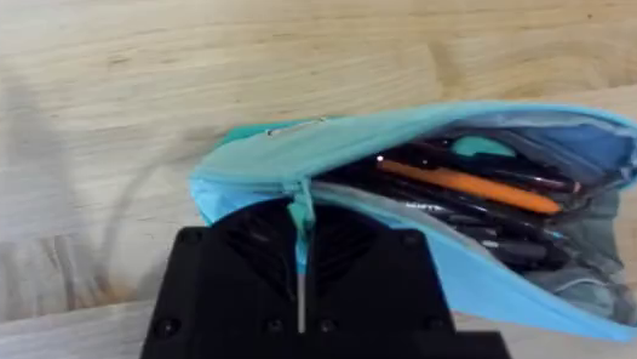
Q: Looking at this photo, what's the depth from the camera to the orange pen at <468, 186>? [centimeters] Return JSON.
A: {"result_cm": 25}
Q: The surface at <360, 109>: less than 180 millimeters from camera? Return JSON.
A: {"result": false}
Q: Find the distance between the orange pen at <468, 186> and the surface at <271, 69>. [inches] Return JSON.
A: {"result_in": 5}
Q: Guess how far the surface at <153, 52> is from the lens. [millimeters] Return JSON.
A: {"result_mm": 268}
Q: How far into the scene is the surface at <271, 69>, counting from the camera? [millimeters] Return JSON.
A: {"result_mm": 278}
